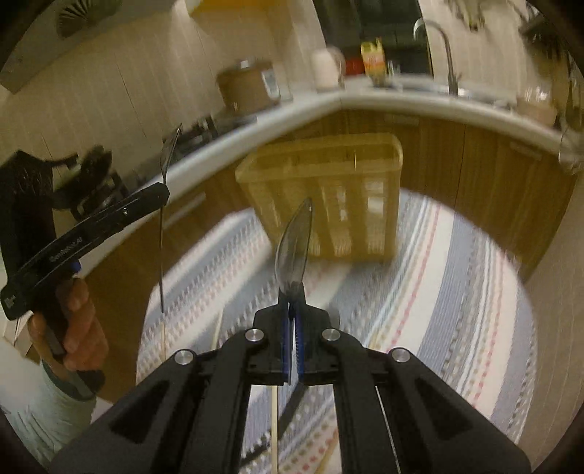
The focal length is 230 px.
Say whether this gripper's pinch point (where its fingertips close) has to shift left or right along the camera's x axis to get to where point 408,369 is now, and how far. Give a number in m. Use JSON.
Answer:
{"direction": "right", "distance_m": 0.039}

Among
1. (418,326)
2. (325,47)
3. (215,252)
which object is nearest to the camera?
(418,326)

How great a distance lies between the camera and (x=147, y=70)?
659 mm

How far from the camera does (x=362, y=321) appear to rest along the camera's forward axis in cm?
24.1

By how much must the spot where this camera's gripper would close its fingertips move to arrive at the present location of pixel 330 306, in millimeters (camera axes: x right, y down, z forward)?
(47, 49, 138)

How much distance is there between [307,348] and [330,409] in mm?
171

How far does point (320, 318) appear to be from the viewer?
0.307 feet

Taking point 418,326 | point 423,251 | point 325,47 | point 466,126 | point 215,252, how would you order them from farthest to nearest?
1. point 325,47
2. point 466,126
3. point 215,252
4. point 423,251
5. point 418,326

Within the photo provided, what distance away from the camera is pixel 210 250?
1.333 feet

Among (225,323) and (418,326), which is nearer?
(418,326)

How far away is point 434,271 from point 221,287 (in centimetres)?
31.3

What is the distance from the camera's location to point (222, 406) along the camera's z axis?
0.047 meters

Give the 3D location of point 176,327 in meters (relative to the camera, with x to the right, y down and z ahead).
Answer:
(-0.178, 0.140, 0.296)

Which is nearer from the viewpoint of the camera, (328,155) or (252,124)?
(328,155)

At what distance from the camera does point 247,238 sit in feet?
1.313

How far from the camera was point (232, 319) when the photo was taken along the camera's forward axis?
28.7cm

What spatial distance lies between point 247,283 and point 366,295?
17.3cm

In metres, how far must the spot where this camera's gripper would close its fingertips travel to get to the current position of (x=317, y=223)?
0.152

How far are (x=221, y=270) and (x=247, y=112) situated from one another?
76.0 cm

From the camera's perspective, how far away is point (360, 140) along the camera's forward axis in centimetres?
24.3

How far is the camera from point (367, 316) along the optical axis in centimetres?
24.3

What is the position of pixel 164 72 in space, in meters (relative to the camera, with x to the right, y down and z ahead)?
(-0.607, -0.789, 0.724)

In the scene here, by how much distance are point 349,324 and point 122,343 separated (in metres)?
0.636

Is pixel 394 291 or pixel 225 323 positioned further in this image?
pixel 225 323

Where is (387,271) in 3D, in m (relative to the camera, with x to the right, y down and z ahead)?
(0.128, 0.045, 0.278)

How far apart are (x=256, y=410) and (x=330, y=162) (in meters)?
0.312

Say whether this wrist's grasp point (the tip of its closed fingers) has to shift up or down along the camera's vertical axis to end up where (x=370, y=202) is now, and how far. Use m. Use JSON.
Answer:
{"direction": "up", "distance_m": 0.074}
